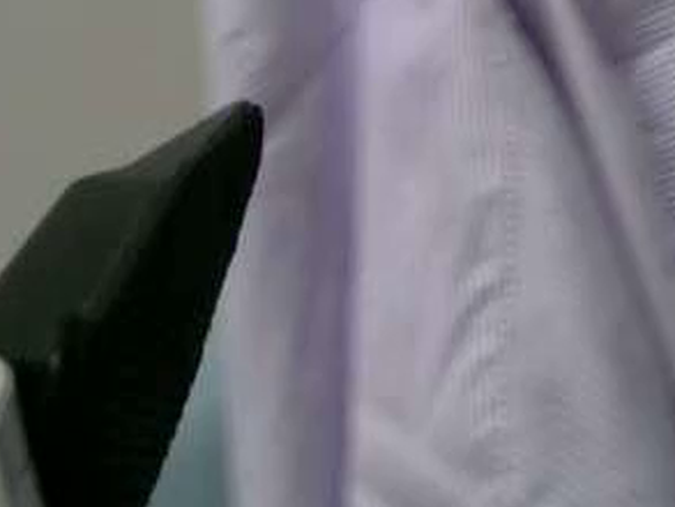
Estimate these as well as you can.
Q: please estimate depth for the spot at pixel (139, 14)
(Unit: inches) Roughly is fine.
A: 27 in.
Q: From the camera, how far is the spot at pixel (107, 93) (inches)? Roughly is fine.
A: 27 in.
Q: I'd like the distance from the camera to the spot at pixel (155, 1). (Unit: inches) Roughly is fine.
A: 28 in.
Q: How far away from the viewer does the spot at pixel (162, 63) sit (inches)? Roughly is fine.
A: 28 in.
Q: Please tell me the depth of the spot at pixel (77, 86) as seen from the camera. (Unit: inches) Roughly is fine.
A: 26 in.
Q: How far does the camera sit from the spot at pixel (118, 88) (inches)? Roughly is fine.
A: 27 in.
Q: The spot at pixel (77, 86) is how far from the spot at pixel (139, 14) (inches)? Roughly is fine.
A: 3 in.
Q: how far apart the spot at pixel (107, 93) and the spot at pixel (162, 63)
(Unit: inches) Roughly is fine.
A: 2 in.
